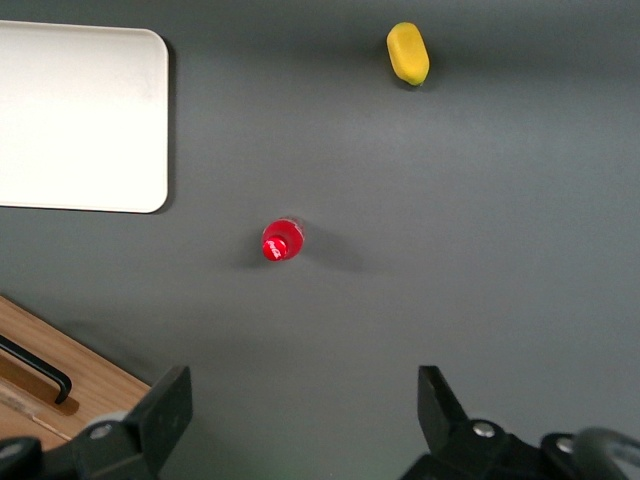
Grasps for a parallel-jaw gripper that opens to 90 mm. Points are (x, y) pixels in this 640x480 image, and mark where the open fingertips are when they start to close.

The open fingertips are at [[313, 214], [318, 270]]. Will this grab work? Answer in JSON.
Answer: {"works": false, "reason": "misses"}

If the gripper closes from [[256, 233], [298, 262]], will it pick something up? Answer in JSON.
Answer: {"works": true}

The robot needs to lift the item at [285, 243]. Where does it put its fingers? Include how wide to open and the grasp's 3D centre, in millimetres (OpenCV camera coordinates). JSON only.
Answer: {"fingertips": [[279, 215], [281, 275]], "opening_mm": 78, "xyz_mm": [-56, 7, 491]}

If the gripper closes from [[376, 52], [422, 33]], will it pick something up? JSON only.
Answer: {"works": true}

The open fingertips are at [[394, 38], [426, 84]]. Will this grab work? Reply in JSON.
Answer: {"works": false, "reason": "finger_hits_object"}

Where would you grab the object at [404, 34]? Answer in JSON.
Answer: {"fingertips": [[397, 86], [423, 35]]}

